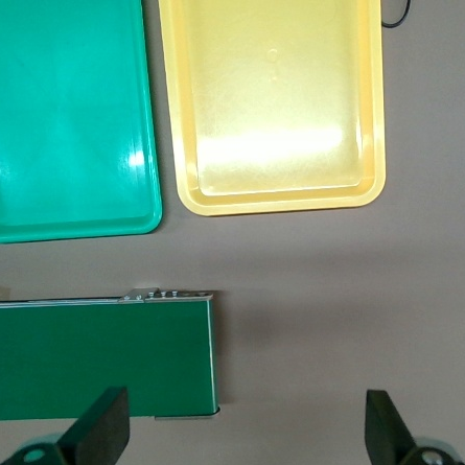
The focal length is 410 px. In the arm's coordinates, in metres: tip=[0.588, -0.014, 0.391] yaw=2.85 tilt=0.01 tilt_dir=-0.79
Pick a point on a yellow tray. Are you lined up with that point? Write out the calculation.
Yellow tray: at (273, 103)
Going straight down, the gripper lands at: (269, 264)
Offset right in the picture ≈ 0.009 m
Offset up in the picture ≈ 0.211 m
Picture right, in the arm's axes = (cos(yaw), sin(yaw)) = (cos(2.85), sin(2.85)) = (-0.958, 0.287)
Picture up, in the arm's axes = (-sin(yaw), cos(yaw)) = (-0.287, -0.958)
Move = offset right * picture right + offset up * picture up = 0.009 * (-0.958, 0.287) + 0.211 * (-0.287, -0.958) = (-0.069, -0.200) m
New position = tip + move = (0.588, -0.014) + (-0.069, -0.200) = (0.519, -0.214) m
Distance to move = sqrt((-0.069)^2 + (-0.200)^2) = 0.212 m
Lined up (within 0.02 m)? 0.212 >= 0.02, so no
